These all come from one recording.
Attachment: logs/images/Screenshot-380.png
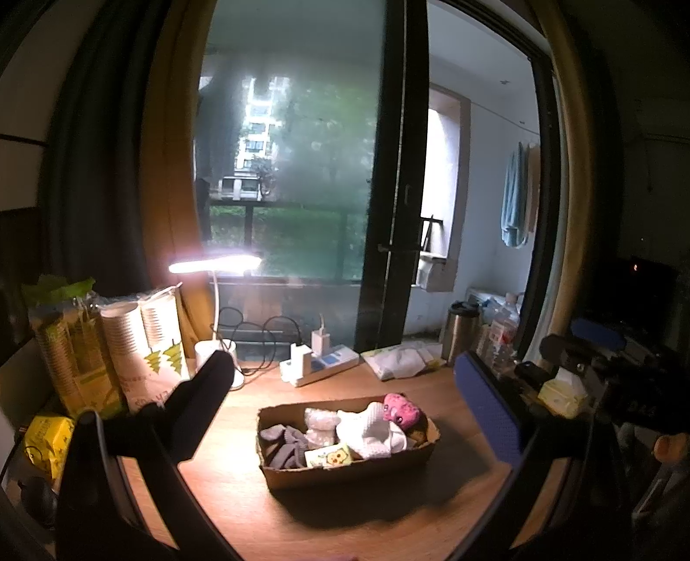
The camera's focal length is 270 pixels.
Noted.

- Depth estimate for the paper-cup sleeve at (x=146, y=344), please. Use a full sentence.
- From where the picture was taken, the paper-cup sleeve at (x=146, y=344) is about 0.329 meters away.
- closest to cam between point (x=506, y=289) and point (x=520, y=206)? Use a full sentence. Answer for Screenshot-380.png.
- Between point (x=506, y=289) and point (x=520, y=206), the one closer to the camera is point (x=520, y=206).
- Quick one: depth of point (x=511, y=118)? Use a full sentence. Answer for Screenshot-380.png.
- Point (x=511, y=118) has a depth from the camera of 2.015 meters.
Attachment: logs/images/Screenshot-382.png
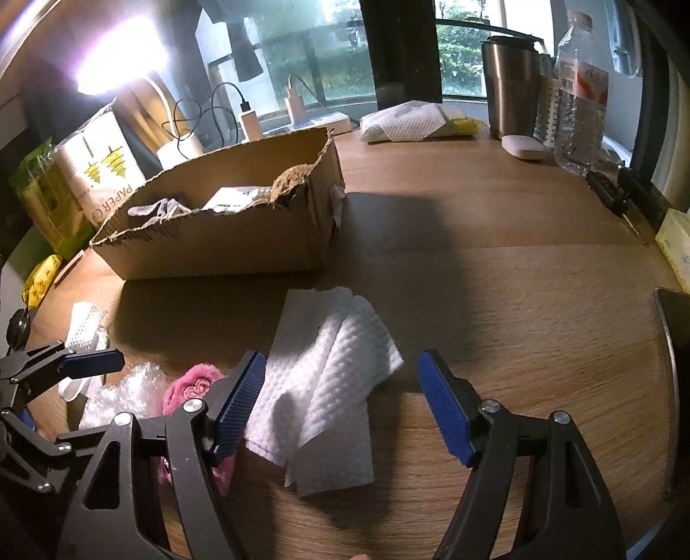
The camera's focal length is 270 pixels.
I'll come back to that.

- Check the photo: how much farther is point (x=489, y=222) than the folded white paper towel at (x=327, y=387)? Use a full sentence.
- With the folded white paper towel at (x=327, y=387) set to zero depth, point (x=489, y=222) sits at 0.081 meters.
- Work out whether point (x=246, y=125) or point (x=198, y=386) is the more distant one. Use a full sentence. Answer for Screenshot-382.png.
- Measured from the camera, the farther of point (x=246, y=125) and point (x=198, y=386) is point (x=246, y=125).
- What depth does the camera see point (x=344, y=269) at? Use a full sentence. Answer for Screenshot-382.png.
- The distance between the camera and point (x=344, y=269) comes out to 0.186 meters.
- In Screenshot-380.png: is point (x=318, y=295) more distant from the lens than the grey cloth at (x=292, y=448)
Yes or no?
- Yes.
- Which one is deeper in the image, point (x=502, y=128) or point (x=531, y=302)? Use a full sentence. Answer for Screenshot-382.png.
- Of the pair point (x=531, y=302) and point (x=502, y=128), the one farther out is point (x=502, y=128).
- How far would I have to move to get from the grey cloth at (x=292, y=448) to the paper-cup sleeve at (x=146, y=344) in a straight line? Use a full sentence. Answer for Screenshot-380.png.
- In the real scene, the grey cloth at (x=292, y=448) and the paper-cup sleeve at (x=146, y=344) are separated by 0.280 meters, point to point.
